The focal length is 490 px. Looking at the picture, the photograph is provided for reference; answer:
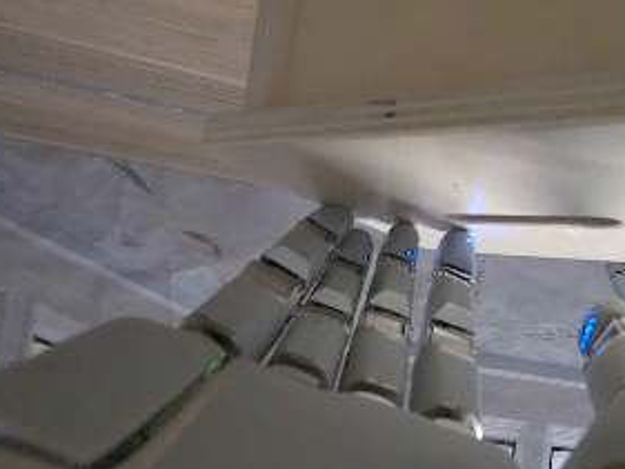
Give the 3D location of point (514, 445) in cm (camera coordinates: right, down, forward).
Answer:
(33.5, 32.4, 74.8)

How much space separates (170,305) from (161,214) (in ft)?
0.413

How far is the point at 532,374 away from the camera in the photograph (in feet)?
2.534

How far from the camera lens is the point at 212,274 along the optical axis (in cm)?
78.0

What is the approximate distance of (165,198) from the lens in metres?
0.796

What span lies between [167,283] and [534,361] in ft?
1.965

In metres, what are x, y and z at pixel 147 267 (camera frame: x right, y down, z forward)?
(-0.231, 0.049, 0.781)

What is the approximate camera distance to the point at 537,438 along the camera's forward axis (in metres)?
0.753

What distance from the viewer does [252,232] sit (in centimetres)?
79.2

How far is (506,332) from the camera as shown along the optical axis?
2.568 feet

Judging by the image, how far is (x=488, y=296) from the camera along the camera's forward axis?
2.595ft

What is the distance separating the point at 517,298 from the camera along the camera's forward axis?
795 mm

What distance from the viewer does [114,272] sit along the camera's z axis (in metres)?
0.780

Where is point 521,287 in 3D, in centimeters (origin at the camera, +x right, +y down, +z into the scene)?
(36.4, 8.5, 80.0)
